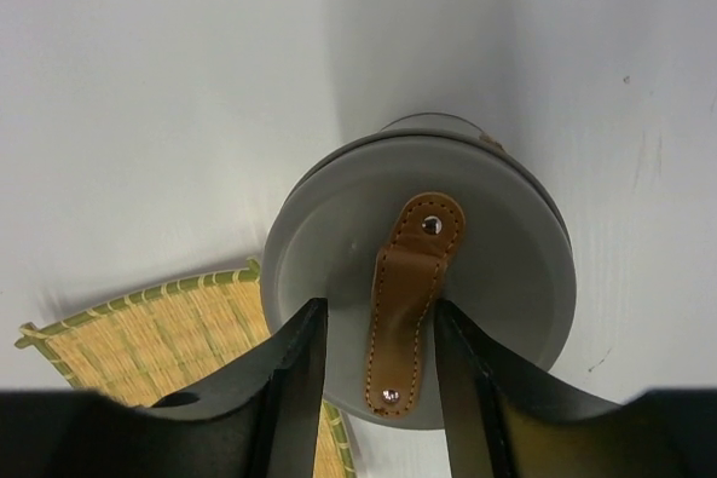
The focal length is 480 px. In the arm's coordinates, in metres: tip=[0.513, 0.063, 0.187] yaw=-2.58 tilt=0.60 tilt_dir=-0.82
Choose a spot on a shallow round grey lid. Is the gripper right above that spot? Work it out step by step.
Shallow round grey lid: at (510, 274)
Going straight down, the gripper lands at: (379, 307)
Error right in the picture ≈ 0.039 m
Error up in the picture ≈ 0.012 m
Picture right, in the arm's axes = (cos(yaw), sin(yaw)) = (cos(-2.58), sin(-2.58)) = (-0.846, -0.533)
Picture up, in the arm's axes = (-sin(yaw), cos(yaw)) = (0.533, -0.846)
Move = error right * picture right + error up * picture up = 0.039 * (-0.846, -0.533) + 0.012 * (0.533, -0.846) = (-0.027, -0.031) m
Goal = tip + move = (0.513, 0.063) + (-0.027, -0.031) = (0.486, 0.032) m
Length of the move = sqrt((-0.027)^2 + (-0.031)^2) = 0.041 m
Lined up (within 0.02 m)? 0.041 >= 0.02, so no
